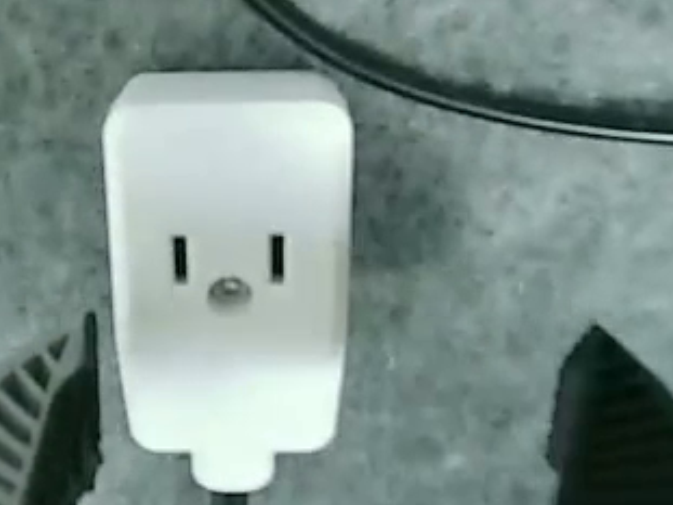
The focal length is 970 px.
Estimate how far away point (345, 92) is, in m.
0.135
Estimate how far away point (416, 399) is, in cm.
15.1
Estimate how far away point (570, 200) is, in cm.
13.9
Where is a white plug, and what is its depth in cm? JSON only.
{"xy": [230, 165], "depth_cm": 11.7}
